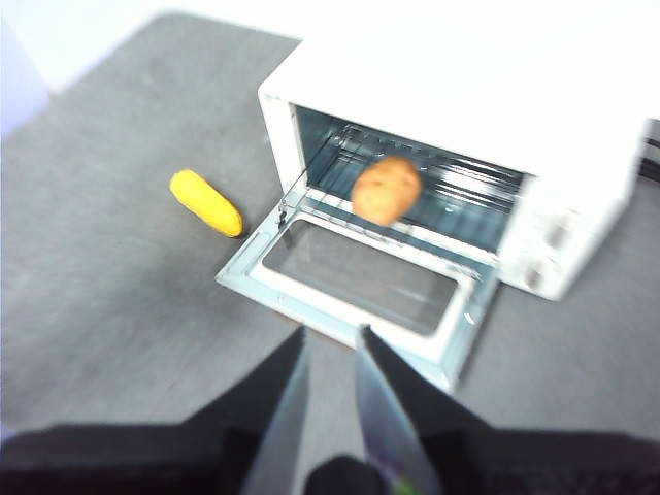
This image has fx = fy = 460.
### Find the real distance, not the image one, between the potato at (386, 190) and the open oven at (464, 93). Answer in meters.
Estimated: 0.12 meters.

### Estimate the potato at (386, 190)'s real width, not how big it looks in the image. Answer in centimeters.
Close to 8 centimeters.

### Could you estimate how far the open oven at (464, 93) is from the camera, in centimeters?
45 centimeters from the camera.

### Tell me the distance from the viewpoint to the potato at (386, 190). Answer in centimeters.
It's 48 centimeters away.

